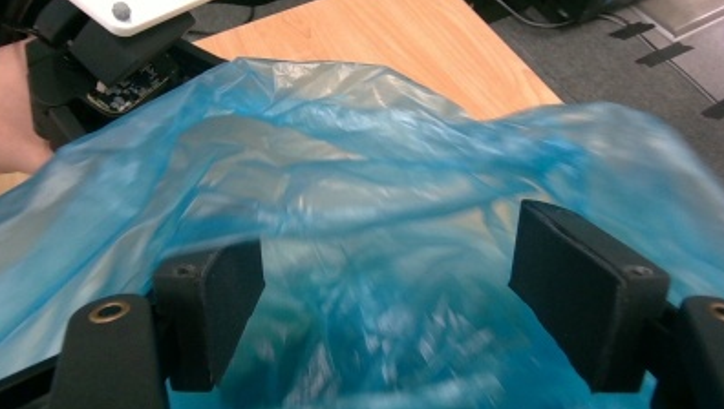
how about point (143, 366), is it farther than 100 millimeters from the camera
no

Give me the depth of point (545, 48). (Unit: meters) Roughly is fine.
1.37

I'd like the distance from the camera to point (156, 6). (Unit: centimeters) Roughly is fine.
16

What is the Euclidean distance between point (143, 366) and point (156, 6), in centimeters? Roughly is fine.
16

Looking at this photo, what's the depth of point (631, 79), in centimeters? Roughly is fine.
133

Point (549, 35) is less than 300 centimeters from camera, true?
yes

